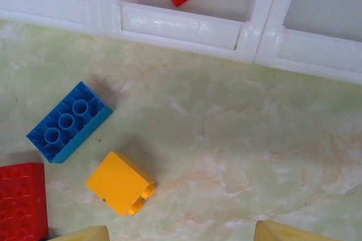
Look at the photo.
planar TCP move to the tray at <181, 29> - Right by 0 cm and up by 7 cm
